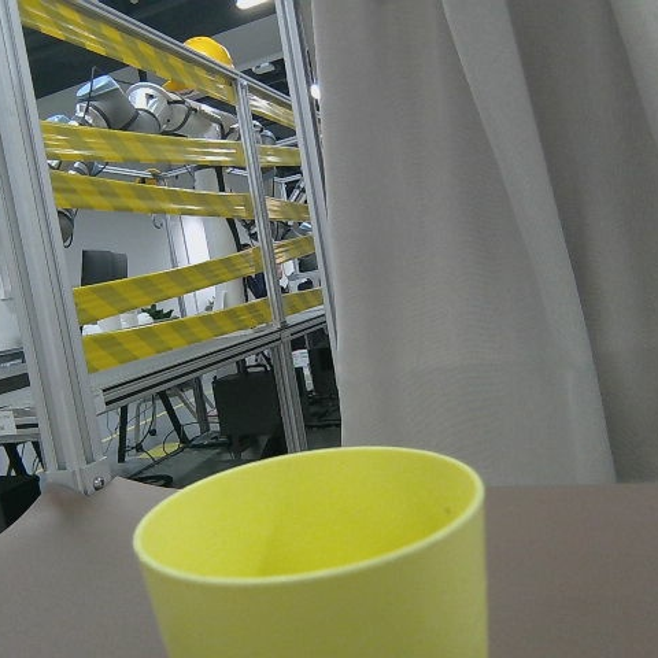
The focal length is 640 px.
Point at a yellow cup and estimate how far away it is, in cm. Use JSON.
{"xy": [340, 551], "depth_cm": 16.5}
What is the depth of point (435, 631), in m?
0.113
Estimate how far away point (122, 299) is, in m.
1.567
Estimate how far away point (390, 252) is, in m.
0.952
